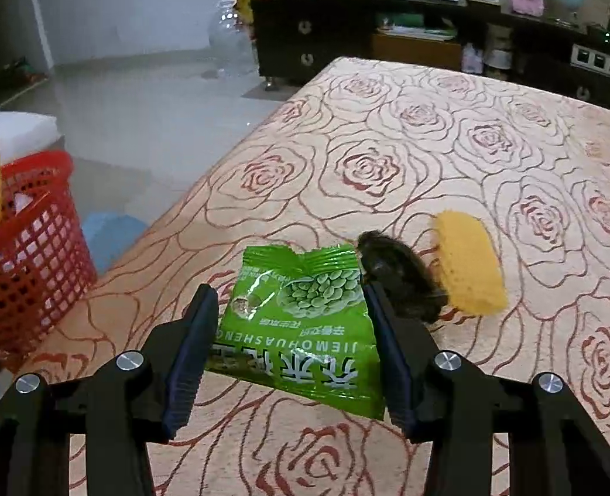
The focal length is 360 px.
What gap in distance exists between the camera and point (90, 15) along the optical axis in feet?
6.831

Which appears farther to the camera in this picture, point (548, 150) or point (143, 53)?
point (143, 53)

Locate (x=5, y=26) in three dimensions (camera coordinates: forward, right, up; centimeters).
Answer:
(244.7, -345.1, 241.2)

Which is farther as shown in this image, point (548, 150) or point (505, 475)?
point (548, 150)

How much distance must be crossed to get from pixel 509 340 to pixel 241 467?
17.0cm

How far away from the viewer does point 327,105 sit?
17.41 inches

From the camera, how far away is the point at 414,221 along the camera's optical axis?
278mm

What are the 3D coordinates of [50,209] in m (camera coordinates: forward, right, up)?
(0.225, -0.193, 0.024)

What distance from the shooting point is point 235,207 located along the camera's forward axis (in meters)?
0.302

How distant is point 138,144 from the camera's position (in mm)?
1296

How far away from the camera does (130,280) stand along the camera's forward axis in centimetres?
24.6

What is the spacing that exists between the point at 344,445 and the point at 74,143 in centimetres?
177.1

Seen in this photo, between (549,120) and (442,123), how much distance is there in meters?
0.184

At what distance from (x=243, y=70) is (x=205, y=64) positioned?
0.418 meters

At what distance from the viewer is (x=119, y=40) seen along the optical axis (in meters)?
2.181

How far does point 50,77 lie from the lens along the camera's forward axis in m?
2.649

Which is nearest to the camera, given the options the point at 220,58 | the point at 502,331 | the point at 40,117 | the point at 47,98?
the point at 502,331
